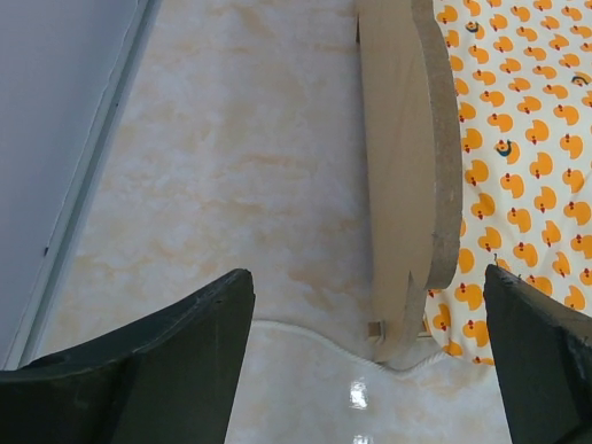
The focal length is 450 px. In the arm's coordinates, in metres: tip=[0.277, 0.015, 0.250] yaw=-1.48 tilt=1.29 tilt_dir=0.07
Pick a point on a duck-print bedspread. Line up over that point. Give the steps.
Duck-print bedspread: at (589, 48)
Where the gripper would land: (348, 361)
Offset right in the picture ~ 0.169 m
Offset up in the picture ~ 0.206 m
Picture right, in the arm's axes = (cos(yaw), sin(yaw)) = (cos(-1.48), sin(-1.48)) = (0.091, -0.996)
Picture up, in the arm's axes = (-sin(yaw), cos(yaw)) = (0.996, 0.091)
Move = offset right * picture right + offset up * picture up = 0.169 * (0.091, -0.996) + 0.206 * (0.996, 0.091) = (0.221, -0.150) m
Target = tip + move = (0.277, 0.015) + (0.221, -0.150) = (0.498, -0.135) m
Distance to move = sqrt(0.221**2 + (-0.150)**2) = 0.267 m
Lined up already (within 0.02 m)? 0.267 >= 0.02, so no
